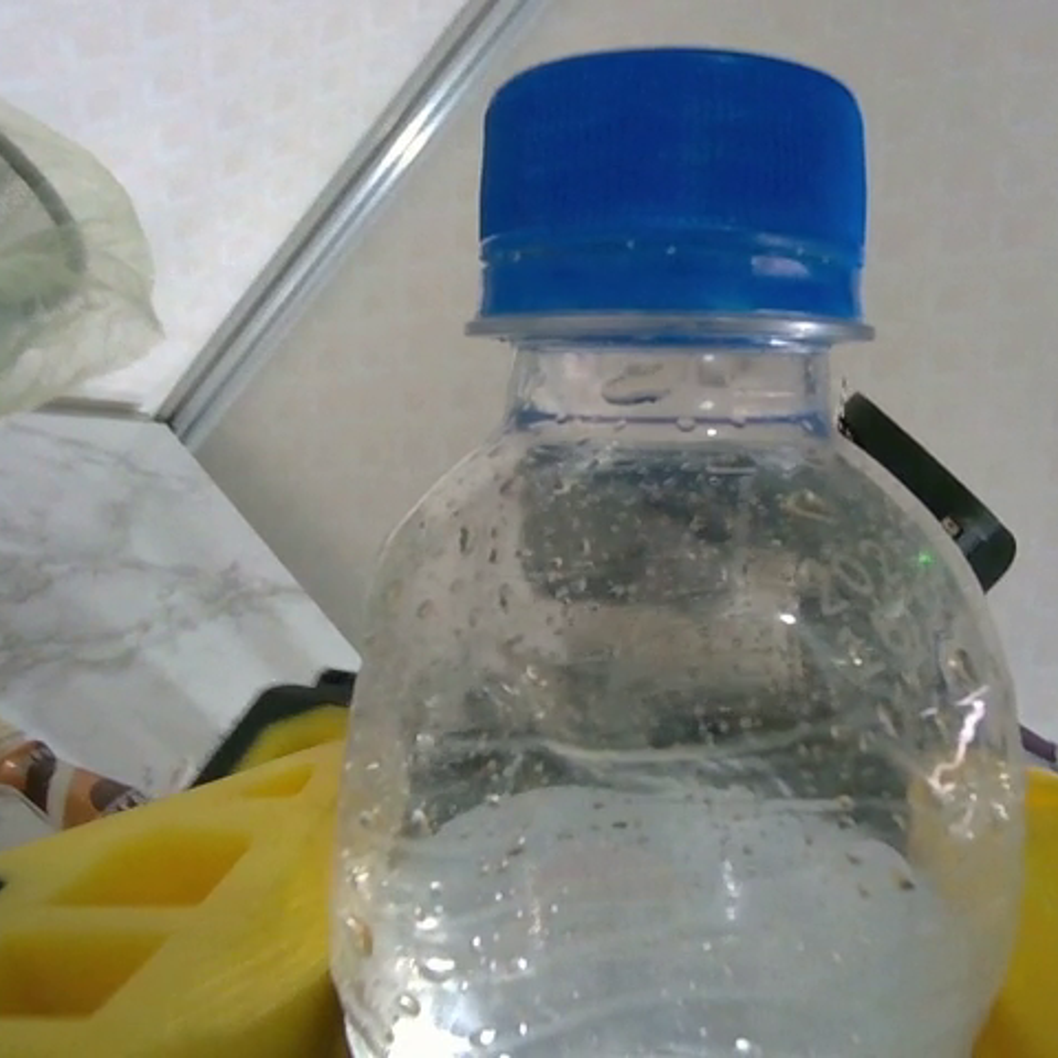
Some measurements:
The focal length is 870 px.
**Question:** Confirm or deny: the blue cap is wider than 1.1 centimeters.
[A] No
[B] Yes
**Answer:** B

**Question:** Whats the length of the blue cap
[A] 26.8 centimeters
[B] 7.2 centimeters
[C] 13.9 centimeters
[D] 3.7 centimeters
**Answer:** D

